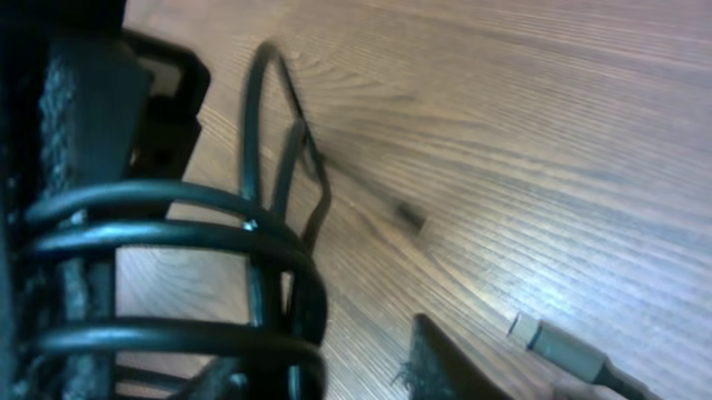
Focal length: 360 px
Input: The spot at pixel (x=188, y=293) is how far from the camera in centimetres? Digits only.
Output: 39.8
Input: Give me the depth of the spot at pixel (x=200, y=39). Report lengths in centimetres. Digits only.
Output: 59.5
Input: Find the real distance, not the image one, between the spot at pixel (x=620, y=51) and the spot at pixel (x=686, y=221). Report lengths in centimetres. Digits only.
Output: 14.1
Input: Estimate how far from the lens the spot at pixel (x=686, y=221) is. Report lengths in centimetres. Digits only.
Output: 22.5
Input: The spot at pixel (x=101, y=116) nearer to the lens than the spot at pixel (x=482, y=81)? True or false?
Output: true
